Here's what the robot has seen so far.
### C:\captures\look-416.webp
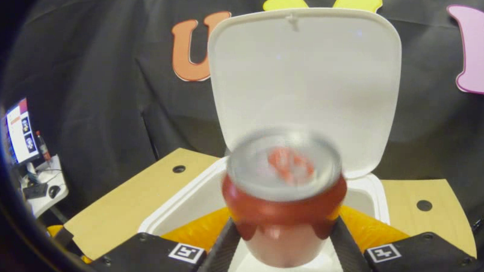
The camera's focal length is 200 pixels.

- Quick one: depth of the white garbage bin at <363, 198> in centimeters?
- ~16.1 centimetres.
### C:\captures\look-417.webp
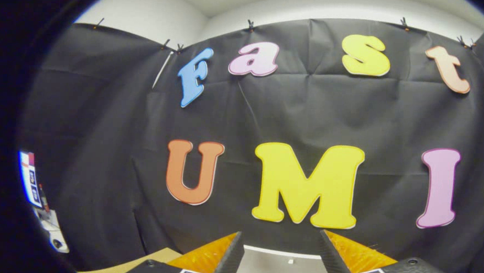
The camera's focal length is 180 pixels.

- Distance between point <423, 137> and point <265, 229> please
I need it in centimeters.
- ~64.2 centimetres.
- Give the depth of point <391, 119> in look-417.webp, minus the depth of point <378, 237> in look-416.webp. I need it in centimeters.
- 32.8 centimetres.
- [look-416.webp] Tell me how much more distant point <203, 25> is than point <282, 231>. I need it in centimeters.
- ~53.5 centimetres.
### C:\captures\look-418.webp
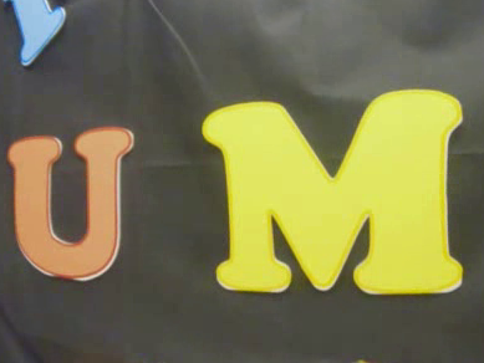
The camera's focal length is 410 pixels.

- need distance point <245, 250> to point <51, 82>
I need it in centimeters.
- ~52.1 centimetres.
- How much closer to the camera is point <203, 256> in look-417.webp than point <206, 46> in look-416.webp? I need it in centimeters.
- 54.3 centimetres.
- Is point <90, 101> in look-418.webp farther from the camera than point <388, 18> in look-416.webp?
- Yes.
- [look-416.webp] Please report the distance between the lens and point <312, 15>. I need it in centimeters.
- ~12.6 centimetres.
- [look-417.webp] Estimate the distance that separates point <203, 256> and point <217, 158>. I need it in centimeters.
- ~57.5 centimetres.
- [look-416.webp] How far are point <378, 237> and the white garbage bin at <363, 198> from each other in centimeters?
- ~10.4 centimetres.
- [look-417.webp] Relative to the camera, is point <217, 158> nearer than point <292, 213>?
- No.
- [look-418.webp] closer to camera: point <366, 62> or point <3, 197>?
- Point <366, 62>.
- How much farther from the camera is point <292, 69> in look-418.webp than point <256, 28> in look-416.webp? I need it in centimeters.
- 36.2 centimetres.
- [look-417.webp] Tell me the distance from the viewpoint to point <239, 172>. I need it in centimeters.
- ~60.4 centimetres.
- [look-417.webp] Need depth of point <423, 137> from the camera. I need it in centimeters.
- ~32.4 centimetres.
